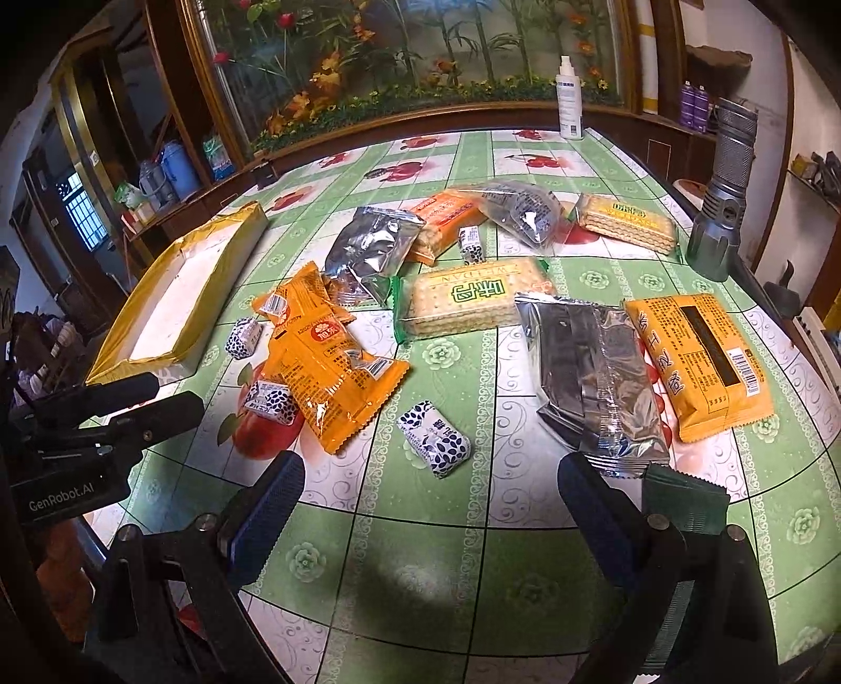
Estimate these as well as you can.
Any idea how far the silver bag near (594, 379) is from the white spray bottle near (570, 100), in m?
Just about 0.564 metres.
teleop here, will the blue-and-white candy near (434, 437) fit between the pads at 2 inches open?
Yes.
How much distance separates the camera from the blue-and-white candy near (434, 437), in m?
0.138 metres from the camera.
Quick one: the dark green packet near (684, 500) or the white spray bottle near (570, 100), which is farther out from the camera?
My answer is the white spray bottle.
